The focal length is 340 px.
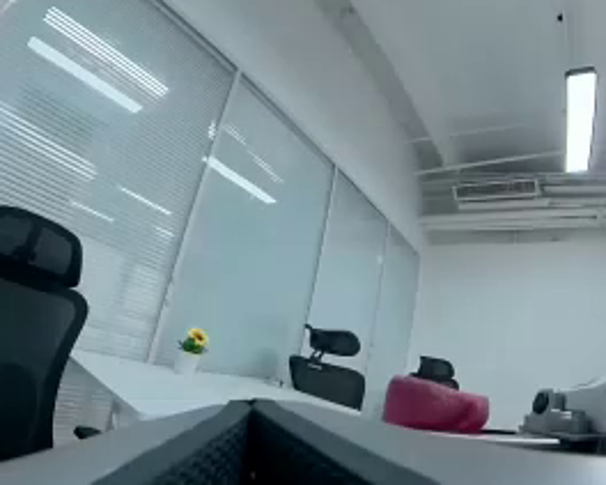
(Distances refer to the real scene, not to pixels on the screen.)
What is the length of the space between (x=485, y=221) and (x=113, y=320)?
12.464 ft

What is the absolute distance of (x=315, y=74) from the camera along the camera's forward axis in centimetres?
234.6

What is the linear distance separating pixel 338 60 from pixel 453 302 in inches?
115.48

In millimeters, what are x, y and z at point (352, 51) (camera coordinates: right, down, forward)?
(474, -1663, 2818)

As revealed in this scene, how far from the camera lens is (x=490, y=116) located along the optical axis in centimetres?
314.6

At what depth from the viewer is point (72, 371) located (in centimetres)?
107.4

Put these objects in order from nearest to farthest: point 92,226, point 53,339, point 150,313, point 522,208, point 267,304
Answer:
point 53,339, point 92,226, point 150,313, point 267,304, point 522,208

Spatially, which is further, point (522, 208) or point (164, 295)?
point (522, 208)

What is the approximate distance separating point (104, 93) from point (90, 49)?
0.636 ft

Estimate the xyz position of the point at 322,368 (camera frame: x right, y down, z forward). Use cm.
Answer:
(11.1, 65.6, 177.1)

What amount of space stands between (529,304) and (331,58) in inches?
130.13

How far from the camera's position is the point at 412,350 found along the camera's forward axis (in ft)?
12.974

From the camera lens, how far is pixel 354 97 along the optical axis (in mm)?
2833

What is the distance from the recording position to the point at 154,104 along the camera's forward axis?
1.347 m

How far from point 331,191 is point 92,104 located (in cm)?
173.5

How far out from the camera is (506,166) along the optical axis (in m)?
3.706

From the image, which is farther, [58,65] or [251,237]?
[251,237]

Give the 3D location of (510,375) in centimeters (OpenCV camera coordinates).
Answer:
(225.4, 142.7, 345.4)

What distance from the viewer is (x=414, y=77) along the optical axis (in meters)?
2.906

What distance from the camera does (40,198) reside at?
972 mm

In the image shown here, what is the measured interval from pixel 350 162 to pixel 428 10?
4.310 ft

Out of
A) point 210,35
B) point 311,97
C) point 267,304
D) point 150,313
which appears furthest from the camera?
point 311,97

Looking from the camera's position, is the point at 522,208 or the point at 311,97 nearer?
the point at 311,97
